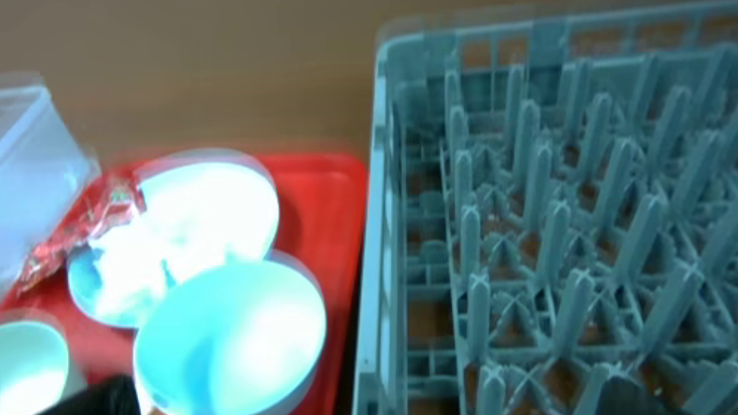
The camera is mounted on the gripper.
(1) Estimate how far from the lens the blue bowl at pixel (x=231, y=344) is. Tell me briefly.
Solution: The depth is 34.3 centimetres.
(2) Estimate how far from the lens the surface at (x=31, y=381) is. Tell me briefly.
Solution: The depth is 34.3 centimetres.
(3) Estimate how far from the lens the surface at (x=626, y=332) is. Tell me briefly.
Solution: The depth is 29.9 centimetres.
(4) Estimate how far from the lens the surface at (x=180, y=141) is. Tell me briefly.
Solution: The depth is 55.6 centimetres.
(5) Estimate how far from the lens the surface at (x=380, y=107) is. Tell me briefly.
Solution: The depth is 36.9 centimetres.
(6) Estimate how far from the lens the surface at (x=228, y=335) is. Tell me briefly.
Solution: The depth is 34.9 centimetres.
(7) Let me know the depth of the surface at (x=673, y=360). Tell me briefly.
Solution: It's about 28.3 centimetres away.
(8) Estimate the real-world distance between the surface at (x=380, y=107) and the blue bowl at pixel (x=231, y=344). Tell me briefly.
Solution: 20.7 centimetres
